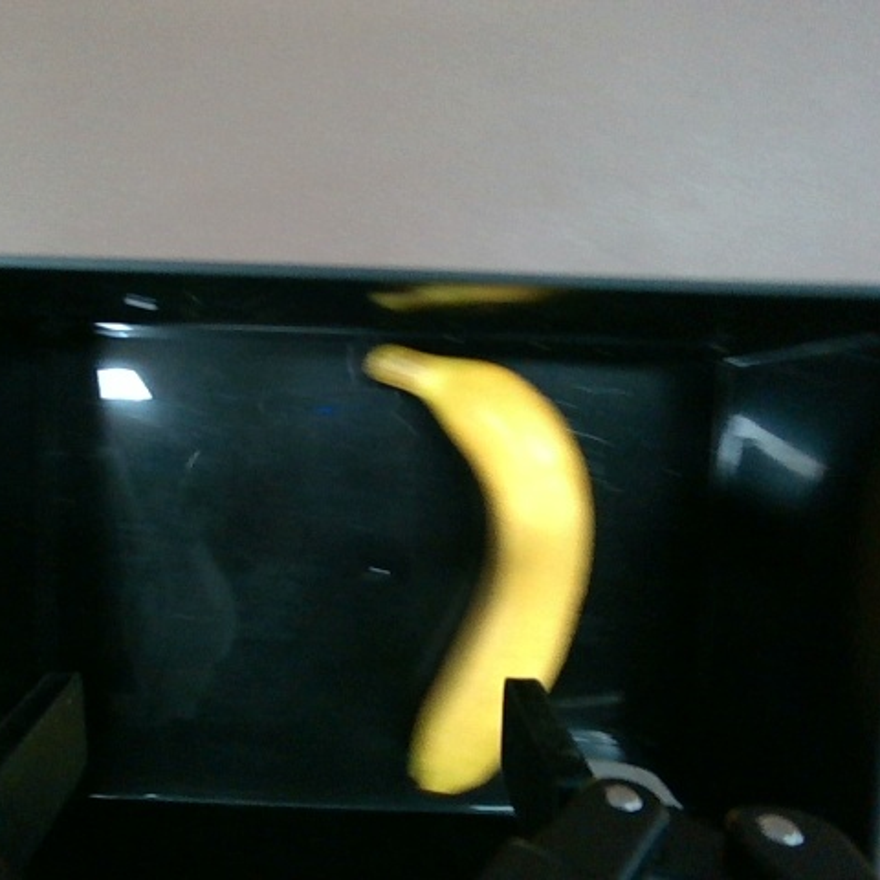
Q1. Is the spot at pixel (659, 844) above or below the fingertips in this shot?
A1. below

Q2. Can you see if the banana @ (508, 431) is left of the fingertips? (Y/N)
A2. N

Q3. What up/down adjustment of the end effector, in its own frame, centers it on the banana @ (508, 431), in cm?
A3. up by 5.9

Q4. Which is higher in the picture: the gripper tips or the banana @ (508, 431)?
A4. the banana @ (508, 431)

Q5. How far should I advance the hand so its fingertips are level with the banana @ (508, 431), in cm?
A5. 11.4

